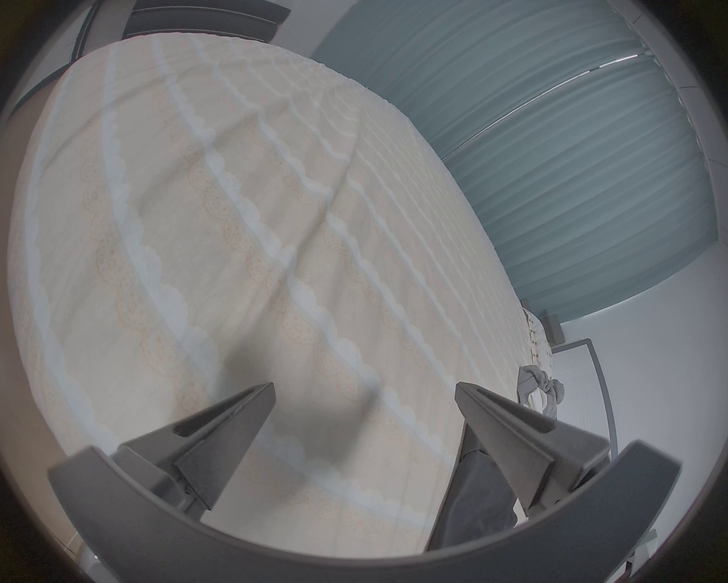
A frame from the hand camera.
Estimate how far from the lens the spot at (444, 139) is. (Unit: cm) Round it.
About 113 centimeters from the camera.
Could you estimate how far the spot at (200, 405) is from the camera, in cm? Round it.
Depth: 7 centimeters.
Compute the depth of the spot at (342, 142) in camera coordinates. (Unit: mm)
Estimated at 245 millimeters.
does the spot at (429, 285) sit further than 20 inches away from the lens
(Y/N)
N
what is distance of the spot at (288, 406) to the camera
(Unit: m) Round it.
Around 0.10 meters.
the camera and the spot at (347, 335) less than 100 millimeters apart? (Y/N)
N
